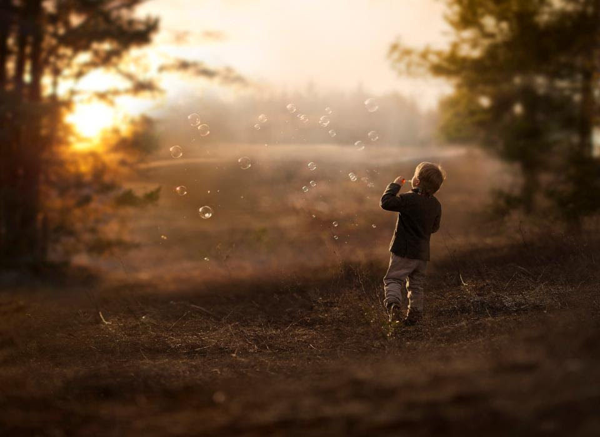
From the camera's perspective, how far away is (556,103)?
1764cm

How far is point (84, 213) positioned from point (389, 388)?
16249mm

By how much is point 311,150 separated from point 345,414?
39.9ft

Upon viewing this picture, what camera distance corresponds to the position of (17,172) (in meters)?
17.9

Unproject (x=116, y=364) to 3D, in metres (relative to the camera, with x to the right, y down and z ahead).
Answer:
(-1.80, 1.43, 6.46)

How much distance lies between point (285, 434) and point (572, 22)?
54.1ft

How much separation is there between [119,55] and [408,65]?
8.19m

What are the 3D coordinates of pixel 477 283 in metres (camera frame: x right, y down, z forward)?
(2.37, 0.86, 8.80)

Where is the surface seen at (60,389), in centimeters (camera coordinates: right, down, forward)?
(-193, 138, 532)

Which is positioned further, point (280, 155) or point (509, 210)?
point (280, 155)

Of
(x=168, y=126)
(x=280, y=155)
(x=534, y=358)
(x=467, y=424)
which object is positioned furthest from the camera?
(x=280, y=155)

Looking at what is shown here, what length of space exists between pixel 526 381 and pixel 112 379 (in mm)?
3389

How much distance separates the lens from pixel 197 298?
10469mm

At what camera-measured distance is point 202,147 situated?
14.8 metres

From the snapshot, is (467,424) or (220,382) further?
(220,382)

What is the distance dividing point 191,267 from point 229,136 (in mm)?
3764

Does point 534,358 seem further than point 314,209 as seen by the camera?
No

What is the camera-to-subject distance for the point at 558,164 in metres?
17.2

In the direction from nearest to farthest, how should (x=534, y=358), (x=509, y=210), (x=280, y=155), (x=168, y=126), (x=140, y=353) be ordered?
(x=534, y=358) → (x=140, y=353) → (x=509, y=210) → (x=168, y=126) → (x=280, y=155)

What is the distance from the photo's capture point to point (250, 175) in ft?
94.4

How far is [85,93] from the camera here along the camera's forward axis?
18.1 meters

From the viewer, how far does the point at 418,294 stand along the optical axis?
7.50 meters

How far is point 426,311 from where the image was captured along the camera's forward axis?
797cm
